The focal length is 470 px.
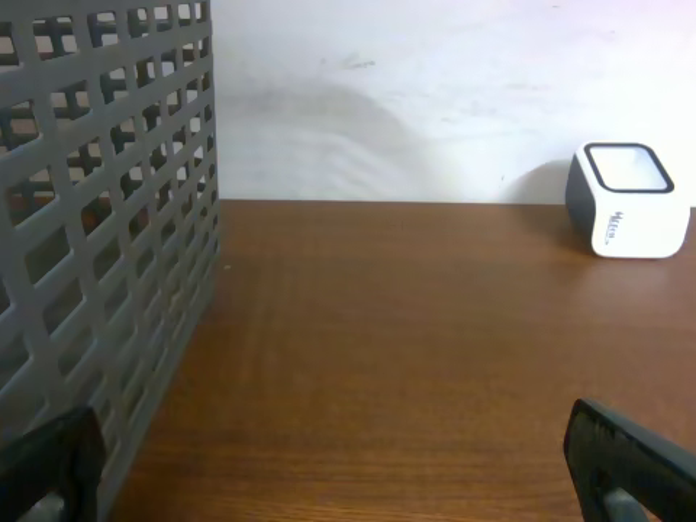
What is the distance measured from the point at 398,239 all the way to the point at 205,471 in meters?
0.34

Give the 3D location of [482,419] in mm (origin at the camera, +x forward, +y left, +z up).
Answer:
(319, -91, -107)

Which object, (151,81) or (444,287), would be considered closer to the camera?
(151,81)

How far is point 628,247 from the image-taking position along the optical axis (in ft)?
1.62

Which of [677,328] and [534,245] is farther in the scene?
[534,245]

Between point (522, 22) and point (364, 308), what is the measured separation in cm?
36.6

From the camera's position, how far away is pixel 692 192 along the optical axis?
60.3 centimetres

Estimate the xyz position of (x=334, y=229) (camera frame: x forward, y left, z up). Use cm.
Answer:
(57.0, 1.7, 3.8)

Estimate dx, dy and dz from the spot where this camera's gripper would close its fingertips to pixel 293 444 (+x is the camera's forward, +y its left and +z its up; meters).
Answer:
(0.208, 0.032, -0.085)

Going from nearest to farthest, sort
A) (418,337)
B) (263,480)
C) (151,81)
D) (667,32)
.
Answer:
(151,81) < (263,480) < (418,337) < (667,32)

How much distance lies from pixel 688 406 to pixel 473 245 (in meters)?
0.25

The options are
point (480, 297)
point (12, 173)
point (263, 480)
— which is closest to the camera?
point (12, 173)

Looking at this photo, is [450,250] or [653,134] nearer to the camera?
[450,250]

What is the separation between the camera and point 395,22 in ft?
1.75

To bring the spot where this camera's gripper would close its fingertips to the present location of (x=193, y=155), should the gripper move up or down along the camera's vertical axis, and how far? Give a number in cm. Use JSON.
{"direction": "up", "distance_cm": 10.8}

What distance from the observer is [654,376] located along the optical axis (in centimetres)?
35.3

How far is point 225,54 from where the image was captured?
1.849 feet

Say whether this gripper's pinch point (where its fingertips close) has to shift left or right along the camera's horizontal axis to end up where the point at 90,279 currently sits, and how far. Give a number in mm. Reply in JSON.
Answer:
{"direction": "left", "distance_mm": 108}

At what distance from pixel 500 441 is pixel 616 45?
46.3 centimetres

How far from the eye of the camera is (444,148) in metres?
0.60

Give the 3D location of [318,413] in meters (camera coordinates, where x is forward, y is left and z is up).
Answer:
(0.325, 0.021, -0.106)

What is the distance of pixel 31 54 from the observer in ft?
0.50

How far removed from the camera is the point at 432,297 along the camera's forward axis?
443 millimetres

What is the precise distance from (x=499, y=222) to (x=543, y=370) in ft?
0.85

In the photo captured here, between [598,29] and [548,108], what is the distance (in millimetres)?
92

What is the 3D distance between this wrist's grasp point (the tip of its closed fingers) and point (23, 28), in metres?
0.16

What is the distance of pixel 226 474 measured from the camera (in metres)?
0.28
